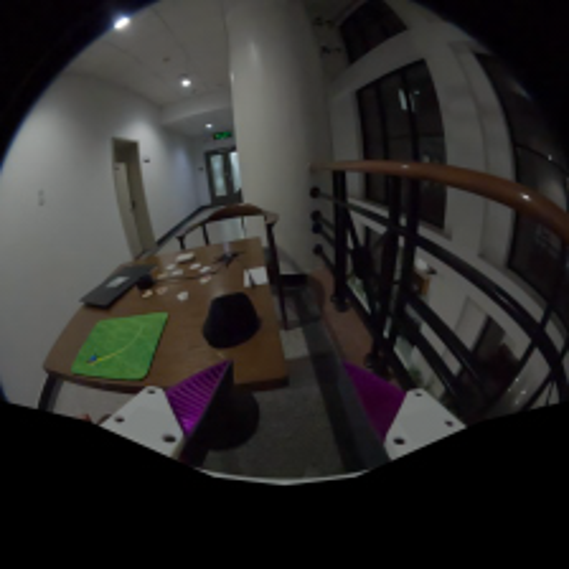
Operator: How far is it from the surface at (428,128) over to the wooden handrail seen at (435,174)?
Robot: about 422 centimetres
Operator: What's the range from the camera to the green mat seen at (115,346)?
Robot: about 37 centimetres
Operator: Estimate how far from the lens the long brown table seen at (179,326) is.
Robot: about 44 centimetres
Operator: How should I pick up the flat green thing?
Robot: Grip an edge and lift gently
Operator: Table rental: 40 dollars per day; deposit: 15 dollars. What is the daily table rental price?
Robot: The table rental costs 40 dollars per day.
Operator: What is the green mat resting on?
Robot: The brown table
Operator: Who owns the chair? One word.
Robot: Unknown
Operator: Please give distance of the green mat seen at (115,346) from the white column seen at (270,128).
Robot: about 164 centimetres
